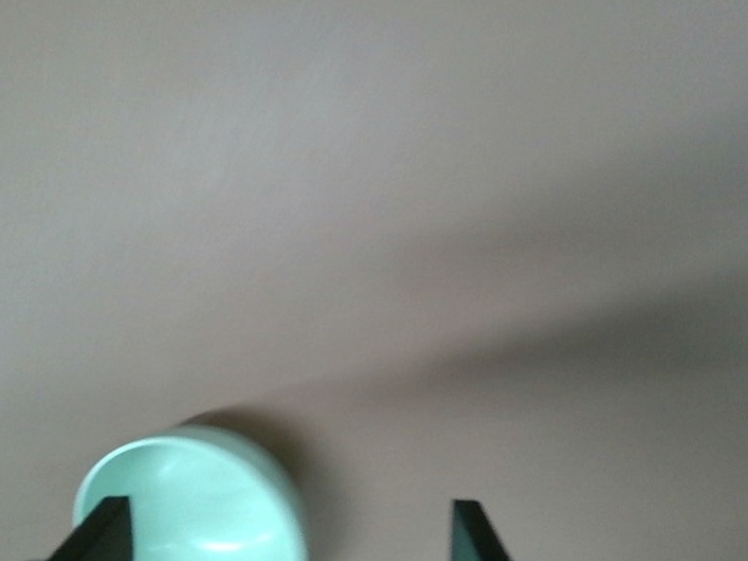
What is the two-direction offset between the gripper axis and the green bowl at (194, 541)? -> It's 7.7cm left and 10.9cm down in the gripper's frame.
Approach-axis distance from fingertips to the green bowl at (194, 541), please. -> 18.0cm from the fingertips.
